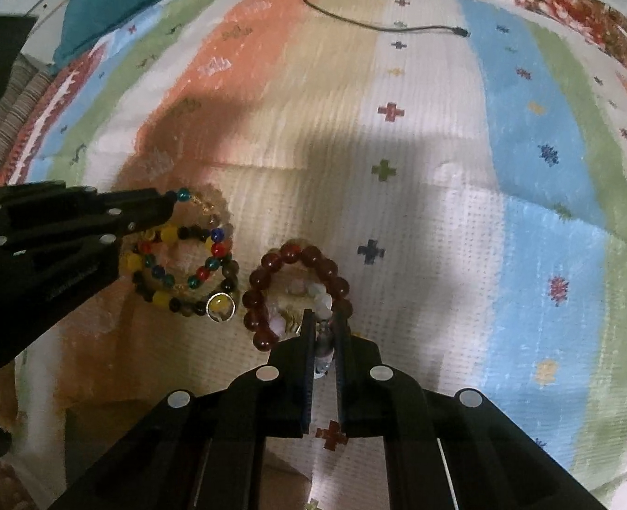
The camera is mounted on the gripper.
Q1. In this picture, how far from the camera is the spot at column 135, row 289? I need it in mm. Reply in plain English.
A1. The camera sees the spot at column 135, row 289 at a depth of 178 mm.

Q2. Estimate the true distance between the spot at column 236, row 316 and the spot at column 307, row 273. I need it in mm. Reply in plain English.
A2. The 3D distance between the spot at column 236, row 316 and the spot at column 307, row 273 comes to 52 mm.

Q3. Need depth of the spot at column 307, row 273 from the camera. I need it in mm. Reply in plain English.
A3. The spot at column 307, row 273 is at a depth of 172 mm.

Q4. What depth does the camera see the spot at column 301, row 107 at? I need it in mm. Reply in plain English.
A4. The z-distance from the camera to the spot at column 301, row 107 is 208 mm.

Q5. Please report the distance between the lens and the spot at column 236, row 316. I need it in mm. Reply in plain English.
A5. The spot at column 236, row 316 sits 170 mm from the camera.

